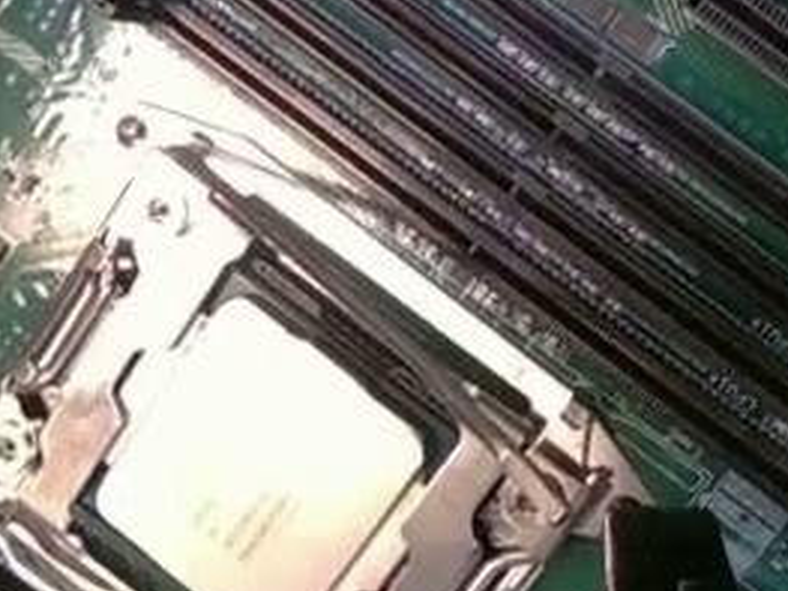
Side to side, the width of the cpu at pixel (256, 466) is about 3.8 centimeters.
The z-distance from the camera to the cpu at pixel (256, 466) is 17.4 centimeters.
